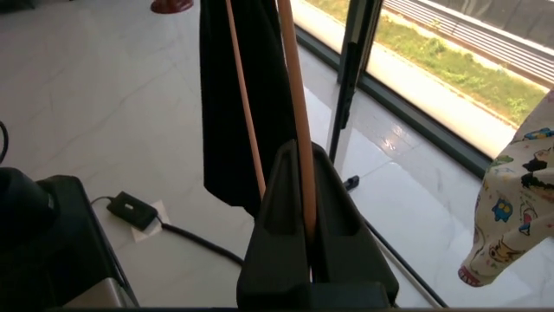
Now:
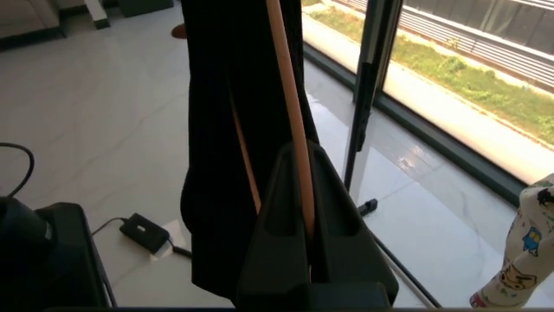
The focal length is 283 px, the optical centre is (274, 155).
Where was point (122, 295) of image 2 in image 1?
hidden
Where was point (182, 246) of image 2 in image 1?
[170, 223]
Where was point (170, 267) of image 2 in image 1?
[160, 244]
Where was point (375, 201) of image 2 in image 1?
[357, 178]
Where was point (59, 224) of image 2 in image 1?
[60, 195]
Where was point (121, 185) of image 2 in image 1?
[106, 164]
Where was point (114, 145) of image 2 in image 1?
[96, 123]
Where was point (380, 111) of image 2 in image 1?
[363, 91]
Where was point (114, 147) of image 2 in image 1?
[97, 126]
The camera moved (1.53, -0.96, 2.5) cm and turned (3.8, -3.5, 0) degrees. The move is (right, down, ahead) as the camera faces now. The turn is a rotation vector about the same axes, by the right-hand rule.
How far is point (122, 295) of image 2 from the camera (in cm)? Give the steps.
Match in image 1: hidden, so can't triangulate
Estimated depth ≈ 96.2 cm
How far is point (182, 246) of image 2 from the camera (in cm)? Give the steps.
Match in image 1: (170, 223)
Lens distortion: small
Without the rotation = (170, 223) rotated by (-3.8, 3.5, 0) degrees = (188, 242)
Disparity in x = 188 - 182 = 6 px, too small to triangulate
Estimated depth ≈ 103.6 cm
